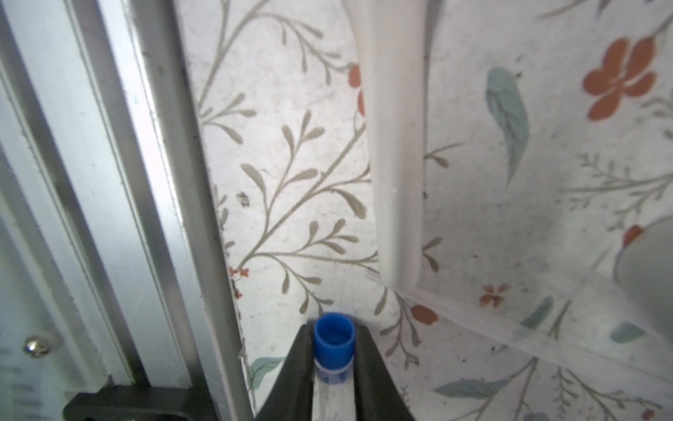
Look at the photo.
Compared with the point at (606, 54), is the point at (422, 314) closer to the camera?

no

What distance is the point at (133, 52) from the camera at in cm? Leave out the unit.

7

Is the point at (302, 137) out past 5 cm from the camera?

yes

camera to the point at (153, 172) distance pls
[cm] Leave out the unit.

8

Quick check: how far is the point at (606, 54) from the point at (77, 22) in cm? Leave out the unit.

15

